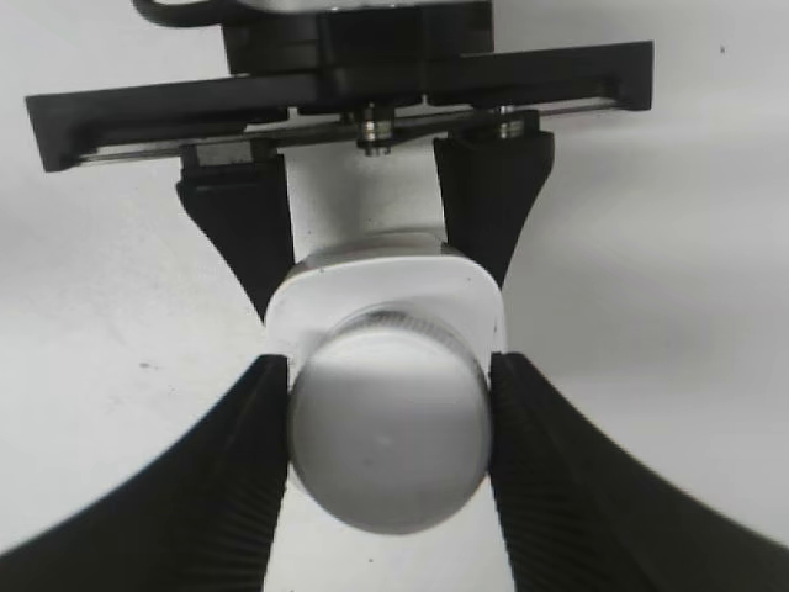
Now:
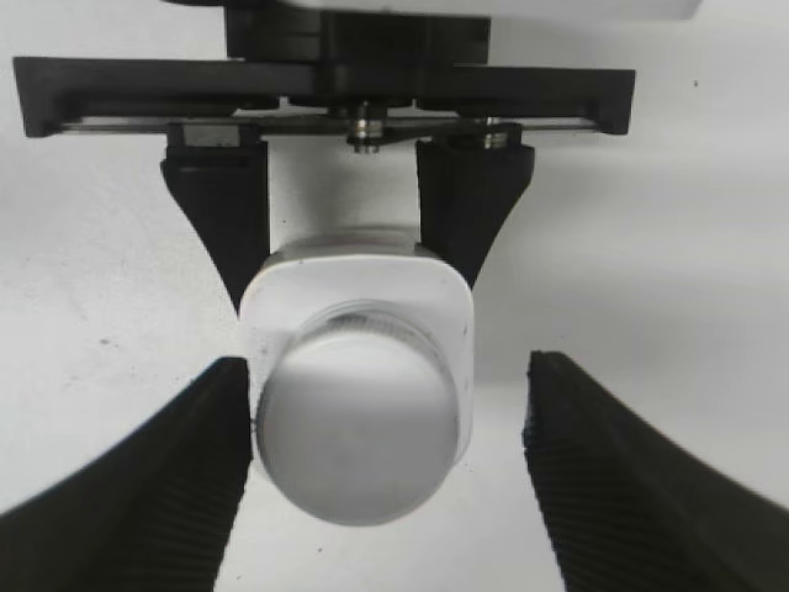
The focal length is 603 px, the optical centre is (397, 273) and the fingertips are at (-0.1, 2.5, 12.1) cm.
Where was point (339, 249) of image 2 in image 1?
[361, 254]
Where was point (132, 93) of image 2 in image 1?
[141, 118]
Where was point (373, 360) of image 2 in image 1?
[401, 359]
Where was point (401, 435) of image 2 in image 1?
[435, 436]
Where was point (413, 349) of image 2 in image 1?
[443, 346]
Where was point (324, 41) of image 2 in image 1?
[321, 47]
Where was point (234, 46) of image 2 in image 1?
[235, 62]
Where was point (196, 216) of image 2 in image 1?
[216, 234]
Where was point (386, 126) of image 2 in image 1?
[396, 126]
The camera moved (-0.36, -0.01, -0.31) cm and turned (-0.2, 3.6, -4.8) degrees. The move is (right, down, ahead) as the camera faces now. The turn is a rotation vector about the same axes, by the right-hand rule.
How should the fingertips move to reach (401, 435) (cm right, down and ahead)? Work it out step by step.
In image 1: (435, 436)
Lens distortion: small
Corrected for the turn = (435, 436) rotated by (0.2, -3.6, 4.8) degrees = (383, 435)
Shift in x = 383 - 401 = -18 px
Pixels from centre = 383 - 397 = -14 px
Depth = (focal length * move right - pixels from centre * move ahead) / shift = (603 * (-0.36) - (-14) * (-0.31)) / (-18) = (-217.08 - 4.34) / (-18) = -221.42 / (-18) = 12.3 cm
Right of the camera = (x - centre x) * depth / focal length = (401 - 397) * 12.3 / 603 = 0.1 cm
Down from the camera = (y - centre y) * depth / focal length = (435 - 273) * 12.3 / 603 = 3.3 cm
Offset = (right, down, depth) - fingertips = (0.1, 3.3, 12.3) - (-0.1, 2.5, 12.1) = (0.2, 0.8, 0.2) cm
Between the fingers? yes
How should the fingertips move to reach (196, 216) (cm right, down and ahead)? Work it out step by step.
In image 1: (216, 234)
Lens distortion: small
Corrected for the turn = (216, 234) rotated by (0.2, -3.6, 4.8) degrees = (178, 214)
Shift in x = 178 - 196 = -18 px
Pixels from centre = 178 - 397 = -219 px
Depth = (focal length * move right - pixels from centre * move ahead) / shift = (603 * (-0.36) - (-219) * (-0.31)) / (-18) = (-217.08 - 67.89) / (-18) = -284.97 / (-18) = 15.8 cm
Right of the camera = (x - centre x) * depth / focal length = (196 - 397) * 15.8 / 603 = -5.3 cm
Down from the camera = (y - centre y) * depth / focal length = (216 - 273) * 15.8 / 603 = -1.5 cm
Offset = (right, down, depth) - fingertips = (-5.3, -1.5, 15.8) - (-0.1, 2.5, 12.1) = (-5.2, -4.0, 3.7) cm
Between the fingers? no
